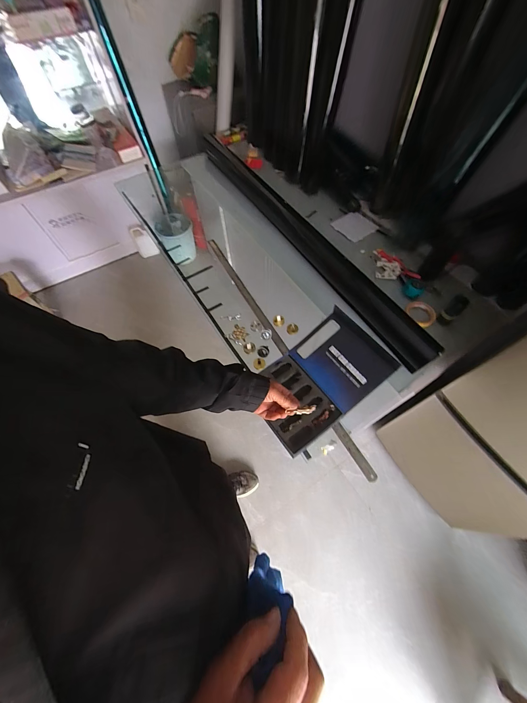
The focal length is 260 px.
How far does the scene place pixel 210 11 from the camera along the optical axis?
127.2 cm

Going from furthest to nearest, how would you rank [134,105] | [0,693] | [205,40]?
1. [134,105]
2. [205,40]
3. [0,693]

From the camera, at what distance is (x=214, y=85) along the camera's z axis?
1578 mm

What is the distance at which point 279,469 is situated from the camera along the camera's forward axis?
4.530 ft

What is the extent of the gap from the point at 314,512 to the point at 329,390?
0.87 meters

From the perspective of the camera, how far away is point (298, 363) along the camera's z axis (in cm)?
79.9

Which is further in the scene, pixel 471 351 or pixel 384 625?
pixel 384 625

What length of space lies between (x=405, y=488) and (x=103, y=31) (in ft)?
9.34

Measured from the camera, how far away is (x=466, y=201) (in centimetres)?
84.4

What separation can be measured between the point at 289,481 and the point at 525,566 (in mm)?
1030

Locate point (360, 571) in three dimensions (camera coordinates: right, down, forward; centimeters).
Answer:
(42.5, 95.9, 115.6)

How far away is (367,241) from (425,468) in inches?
41.94

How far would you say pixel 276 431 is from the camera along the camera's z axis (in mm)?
724

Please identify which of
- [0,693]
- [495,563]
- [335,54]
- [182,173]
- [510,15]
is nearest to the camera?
[0,693]

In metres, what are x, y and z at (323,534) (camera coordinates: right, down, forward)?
(0.279, 0.856, 1.241)

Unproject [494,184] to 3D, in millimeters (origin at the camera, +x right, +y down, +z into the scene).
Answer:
(681, -494, 782)

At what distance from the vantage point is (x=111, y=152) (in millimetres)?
1656

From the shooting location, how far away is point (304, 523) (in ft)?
4.17

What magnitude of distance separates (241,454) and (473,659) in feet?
3.83

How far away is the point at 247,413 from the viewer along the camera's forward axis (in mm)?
1507

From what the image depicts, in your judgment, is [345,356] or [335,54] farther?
[335,54]

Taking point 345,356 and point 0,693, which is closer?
point 0,693

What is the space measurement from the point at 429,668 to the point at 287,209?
1.92 metres
